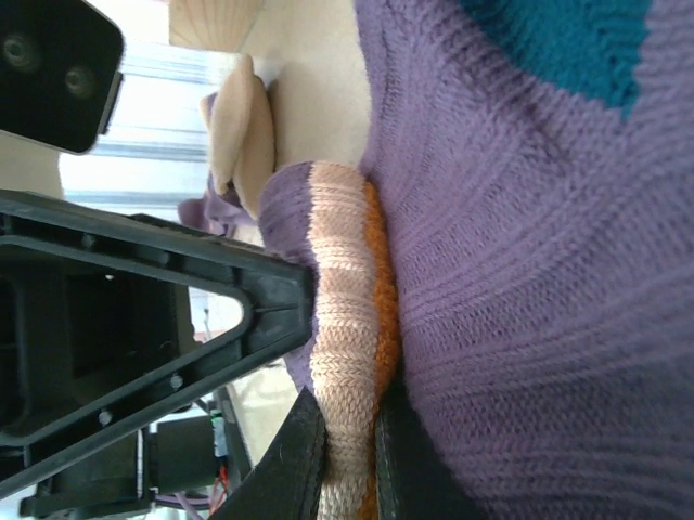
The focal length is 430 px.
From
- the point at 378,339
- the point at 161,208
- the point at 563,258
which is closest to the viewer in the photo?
the point at 563,258

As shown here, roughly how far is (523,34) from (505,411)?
0.059 meters

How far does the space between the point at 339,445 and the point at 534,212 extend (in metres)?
0.049

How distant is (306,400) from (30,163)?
4.31 inches

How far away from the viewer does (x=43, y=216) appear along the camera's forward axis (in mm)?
83

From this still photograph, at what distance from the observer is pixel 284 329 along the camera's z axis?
0.280 feet

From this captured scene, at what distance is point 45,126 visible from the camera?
12.0cm

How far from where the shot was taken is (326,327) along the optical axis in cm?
8.1

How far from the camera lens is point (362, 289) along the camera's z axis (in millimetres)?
85

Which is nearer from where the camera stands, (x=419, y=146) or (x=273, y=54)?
(x=419, y=146)

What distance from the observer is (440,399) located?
0.246 feet

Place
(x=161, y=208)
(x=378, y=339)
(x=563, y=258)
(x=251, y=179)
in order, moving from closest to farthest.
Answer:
1. (x=563, y=258)
2. (x=378, y=339)
3. (x=251, y=179)
4. (x=161, y=208)

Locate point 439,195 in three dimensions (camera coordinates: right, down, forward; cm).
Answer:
(1.8, -1.2, 8.2)

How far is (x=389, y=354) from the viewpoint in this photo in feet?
0.271

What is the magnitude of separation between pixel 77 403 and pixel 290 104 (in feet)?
0.482

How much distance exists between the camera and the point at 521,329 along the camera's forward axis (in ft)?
0.221

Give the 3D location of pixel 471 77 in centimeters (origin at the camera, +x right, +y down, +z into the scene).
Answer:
(2.1, -3.0, 7.0)

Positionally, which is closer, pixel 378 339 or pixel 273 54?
pixel 378 339

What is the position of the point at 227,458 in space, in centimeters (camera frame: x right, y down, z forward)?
(-10.0, 17.2, 36.3)

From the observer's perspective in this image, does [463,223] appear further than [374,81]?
No

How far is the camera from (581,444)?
0.059 meters

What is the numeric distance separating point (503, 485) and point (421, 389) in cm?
2.0

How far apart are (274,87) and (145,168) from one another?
468 millimetres
